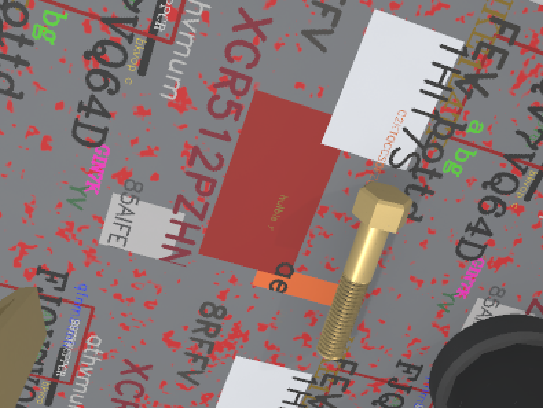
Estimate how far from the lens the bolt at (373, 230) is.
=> The bolt at (373, 230) sits about 35.8 cm away.
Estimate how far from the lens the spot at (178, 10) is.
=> The spot at (178, 10) sits about 32.7 cm away.
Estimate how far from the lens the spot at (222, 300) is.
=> The spot at (222, 300) sits about 39.7 cm away.
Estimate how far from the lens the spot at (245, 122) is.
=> The spot at (245, 122) sits about 35.2 cm away.
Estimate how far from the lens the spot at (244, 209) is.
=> The spot at (244, 209) sits about 37.3 cm away.
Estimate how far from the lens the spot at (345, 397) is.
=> The spot at (345, 397) sits about 43.0 cm away.
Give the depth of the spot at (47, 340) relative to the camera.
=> That's 40.6 cm.
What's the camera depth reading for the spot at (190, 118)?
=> The spot at (190, 118) sits about 35.0 cm away.
